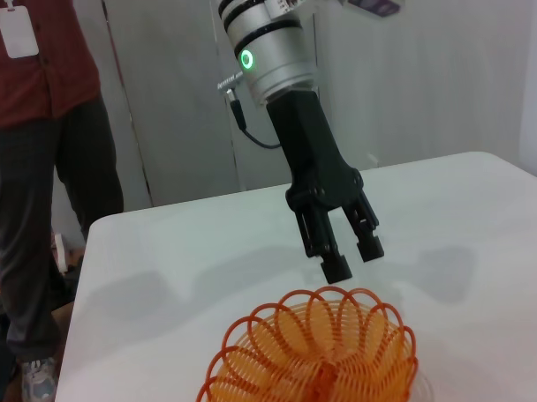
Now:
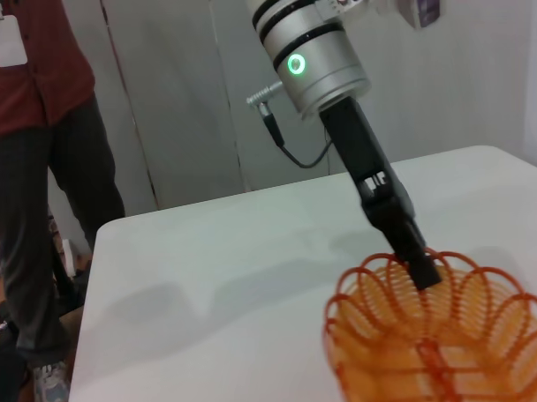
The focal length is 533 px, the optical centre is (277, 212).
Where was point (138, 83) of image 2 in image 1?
[136, 79]
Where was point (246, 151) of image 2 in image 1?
[243, 151]
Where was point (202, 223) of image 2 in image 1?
[196, 219]
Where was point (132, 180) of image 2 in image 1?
[128, 176]
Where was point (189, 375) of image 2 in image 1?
[178, 368]
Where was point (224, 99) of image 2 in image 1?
[222, 98]
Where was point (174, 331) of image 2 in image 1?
[164, 324]
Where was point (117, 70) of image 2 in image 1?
[115, 65]
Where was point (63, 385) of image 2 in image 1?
[51, 381]
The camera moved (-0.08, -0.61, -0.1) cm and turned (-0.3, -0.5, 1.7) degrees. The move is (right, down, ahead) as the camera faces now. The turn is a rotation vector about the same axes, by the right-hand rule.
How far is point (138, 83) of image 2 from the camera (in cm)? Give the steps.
Match in image 1: (136, 79)
Lens distortion: small
Without the rotation = (136, 79) rotated by (0.3, 0.5, -1.7) degrees = (137, 81)
Disparity in y = 81 - 83 = -2 px, too small to triangulate
Depth ~ 172.1 cm
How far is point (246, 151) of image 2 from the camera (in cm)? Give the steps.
Match in image 1: (243, 151)
Lens distortion: small
Without the rotation = (243, 151) rotated by (0.3, 0.5, -1.7) degrees = (246, 149)
Disparity in y = 149 - 151 = -2 px, too small to triangulate
Depth ~ 186.4 cm
